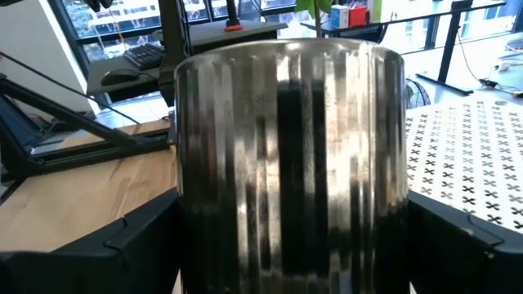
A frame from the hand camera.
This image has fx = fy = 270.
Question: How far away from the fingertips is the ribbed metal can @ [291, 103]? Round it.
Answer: approx. 5cm

